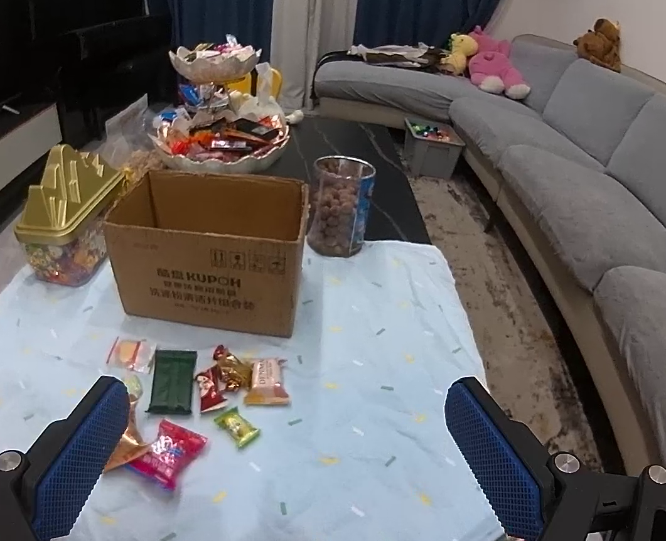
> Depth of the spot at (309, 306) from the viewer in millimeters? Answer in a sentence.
Relative to the camera, the spot at (309, 306) sits at a depth of 535 millimetres.
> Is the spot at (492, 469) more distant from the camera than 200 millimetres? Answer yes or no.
No
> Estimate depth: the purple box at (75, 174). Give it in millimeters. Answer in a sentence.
This photo doesn't show any purple box.
